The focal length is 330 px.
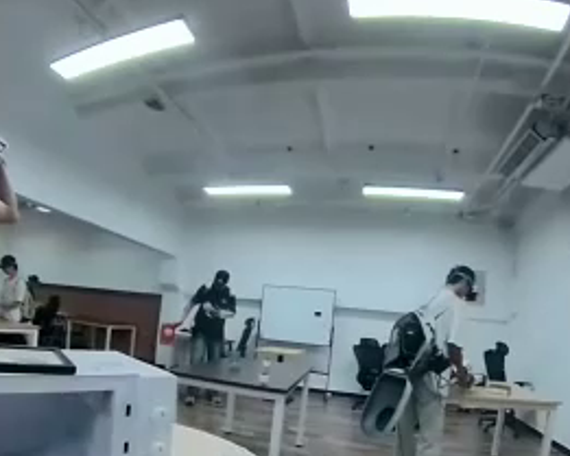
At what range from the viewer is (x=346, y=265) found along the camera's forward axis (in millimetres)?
5529

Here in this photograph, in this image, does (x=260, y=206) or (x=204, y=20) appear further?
(x=260, y=206)

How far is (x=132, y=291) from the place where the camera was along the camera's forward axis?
5635mm

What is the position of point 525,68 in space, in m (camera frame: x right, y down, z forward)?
(2.137, -1.546, 2.579)

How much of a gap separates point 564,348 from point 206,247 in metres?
5.870

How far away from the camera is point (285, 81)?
322.9 centimetres

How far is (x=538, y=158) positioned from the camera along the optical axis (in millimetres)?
3013

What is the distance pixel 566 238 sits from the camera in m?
3.507

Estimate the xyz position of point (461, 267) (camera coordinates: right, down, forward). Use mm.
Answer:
(1299, 251, 2244)

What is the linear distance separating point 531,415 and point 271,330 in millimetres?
4205

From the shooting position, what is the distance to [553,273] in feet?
12.143

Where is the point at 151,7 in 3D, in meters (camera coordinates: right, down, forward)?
(-1.194, -2.074, 2.771)

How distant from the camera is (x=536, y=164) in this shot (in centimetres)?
307.5

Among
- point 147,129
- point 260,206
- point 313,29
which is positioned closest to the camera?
point 313,29

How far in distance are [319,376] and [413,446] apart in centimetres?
332.6

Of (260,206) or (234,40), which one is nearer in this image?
(234,40)

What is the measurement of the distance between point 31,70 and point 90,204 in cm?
185.3

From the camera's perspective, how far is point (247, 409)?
372.5cm

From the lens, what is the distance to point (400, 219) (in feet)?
18.396

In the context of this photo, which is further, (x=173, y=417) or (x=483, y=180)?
(x=483, y=180)

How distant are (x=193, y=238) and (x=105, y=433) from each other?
594.2 cm

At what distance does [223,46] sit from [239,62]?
24.9 centimetres

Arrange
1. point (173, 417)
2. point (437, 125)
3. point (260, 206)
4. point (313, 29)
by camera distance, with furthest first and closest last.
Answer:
1. point (260, 206)
2. point (437, 125)
3. point (313, 29)
4. point (173, 417)
